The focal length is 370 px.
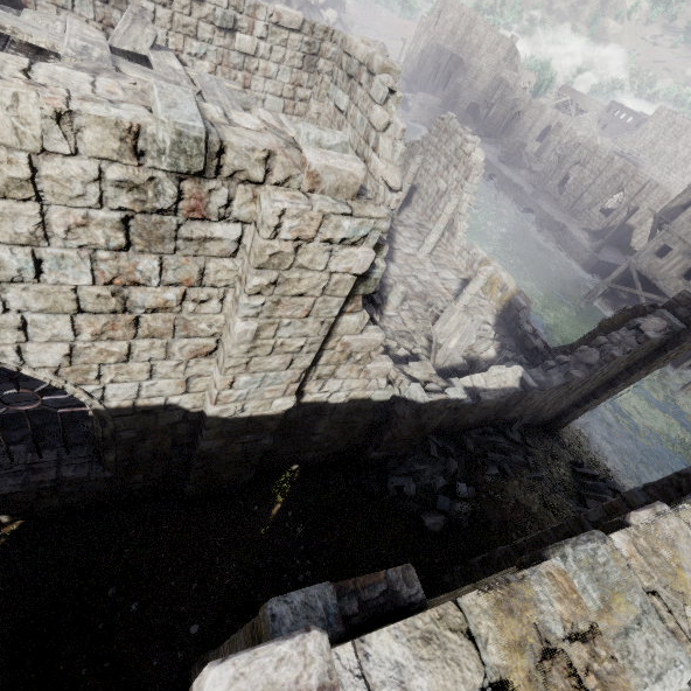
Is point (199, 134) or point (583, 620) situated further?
point (199, 134)

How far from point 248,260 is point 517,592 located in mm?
3478

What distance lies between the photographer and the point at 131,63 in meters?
6.56

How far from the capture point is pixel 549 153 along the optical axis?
173 feet

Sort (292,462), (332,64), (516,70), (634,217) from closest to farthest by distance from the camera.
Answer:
(292,462), (332,64), (634,217), (516,70)

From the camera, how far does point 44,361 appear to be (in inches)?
161

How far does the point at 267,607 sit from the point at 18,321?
3587 mm

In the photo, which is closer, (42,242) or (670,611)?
(670,611)

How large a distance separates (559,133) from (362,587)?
63.8 m

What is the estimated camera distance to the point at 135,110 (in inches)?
113

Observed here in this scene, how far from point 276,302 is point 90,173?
78.7 inches

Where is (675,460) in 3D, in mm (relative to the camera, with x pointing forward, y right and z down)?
(20934, 18176, 6363)

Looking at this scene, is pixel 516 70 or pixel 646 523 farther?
pixel 516 70

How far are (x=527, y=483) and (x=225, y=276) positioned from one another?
40.2ft

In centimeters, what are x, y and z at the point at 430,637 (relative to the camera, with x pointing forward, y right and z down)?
(192, 44, 152)

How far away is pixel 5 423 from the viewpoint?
7.18 m

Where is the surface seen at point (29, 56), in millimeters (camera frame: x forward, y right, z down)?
(5422, -4610, -4209)

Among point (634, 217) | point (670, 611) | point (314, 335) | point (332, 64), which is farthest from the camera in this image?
point (634, 217)

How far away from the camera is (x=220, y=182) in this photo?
10.8 ft

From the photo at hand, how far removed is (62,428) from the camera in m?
5.60

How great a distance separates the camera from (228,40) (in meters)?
10.2

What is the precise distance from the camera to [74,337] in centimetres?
400

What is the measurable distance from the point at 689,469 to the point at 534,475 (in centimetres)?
878
